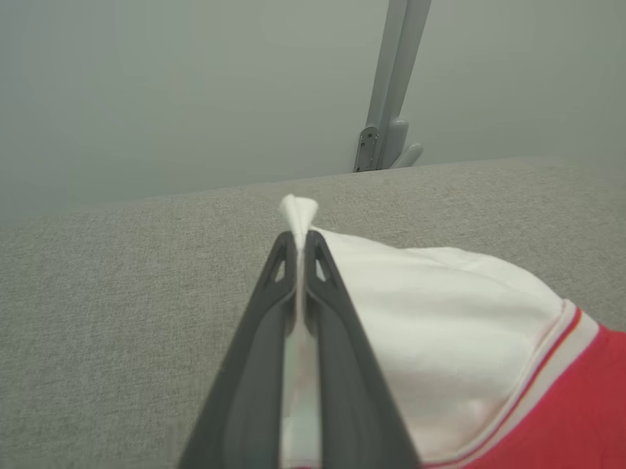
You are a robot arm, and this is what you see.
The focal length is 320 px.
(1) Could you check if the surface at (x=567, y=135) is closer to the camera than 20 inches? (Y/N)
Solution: N.
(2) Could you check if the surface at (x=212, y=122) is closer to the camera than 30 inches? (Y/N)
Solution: Y.
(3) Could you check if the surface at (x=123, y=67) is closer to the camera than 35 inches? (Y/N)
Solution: Y.
